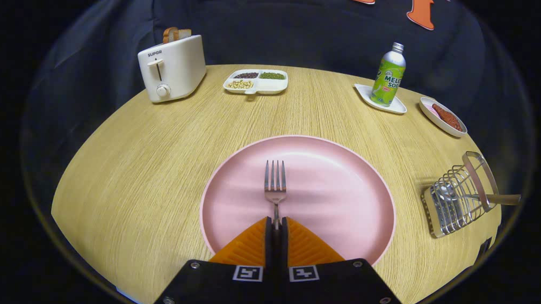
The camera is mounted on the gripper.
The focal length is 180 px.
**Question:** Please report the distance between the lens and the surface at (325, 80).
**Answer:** 46.4 cm

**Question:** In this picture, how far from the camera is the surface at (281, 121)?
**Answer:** 30.6 cm

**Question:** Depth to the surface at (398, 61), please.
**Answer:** 26.1 cm

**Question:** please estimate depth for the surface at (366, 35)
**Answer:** 42.2 cm

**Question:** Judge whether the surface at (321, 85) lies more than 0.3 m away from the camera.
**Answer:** yes

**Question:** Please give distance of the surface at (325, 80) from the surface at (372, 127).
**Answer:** 25.1 cm

